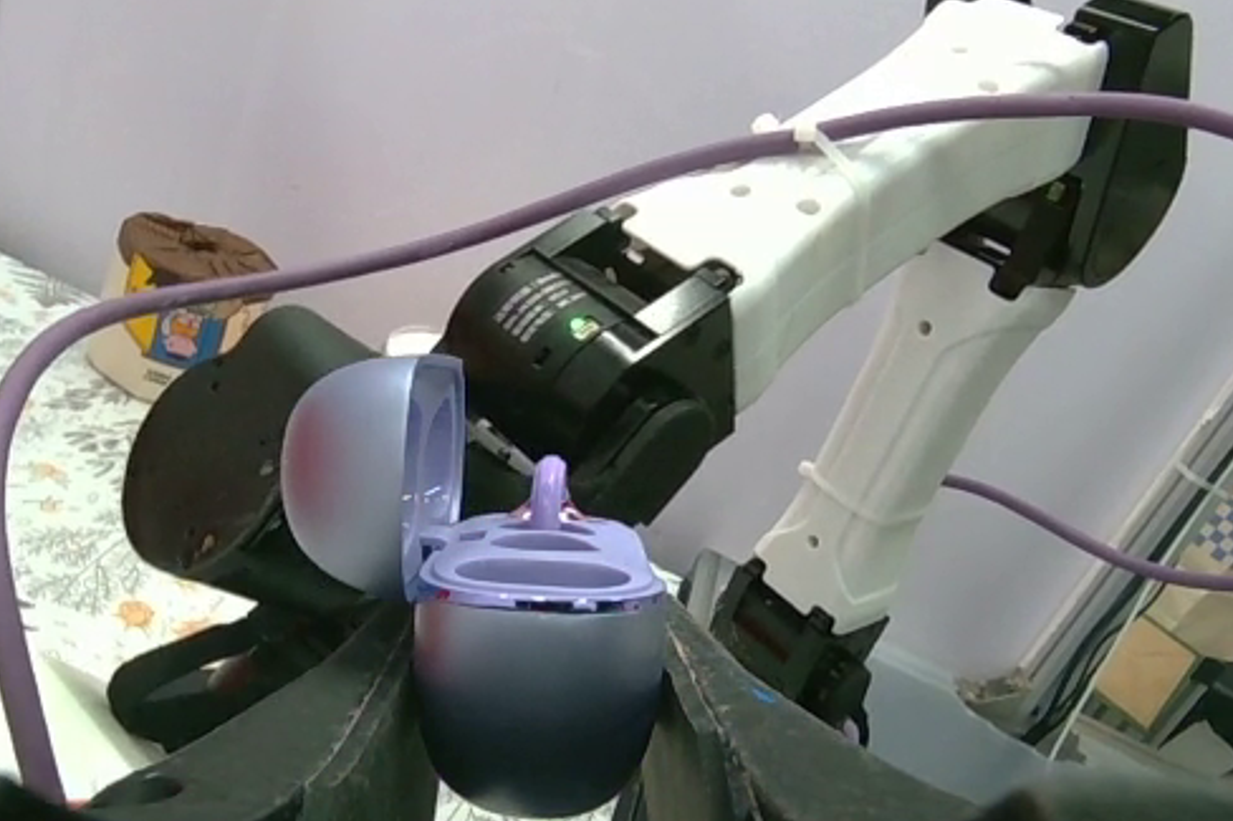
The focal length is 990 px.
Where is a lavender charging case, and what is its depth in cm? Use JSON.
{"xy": [539, 599], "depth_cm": 9.9}
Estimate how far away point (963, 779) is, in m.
0.720
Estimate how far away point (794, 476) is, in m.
0.833
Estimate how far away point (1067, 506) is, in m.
0.777
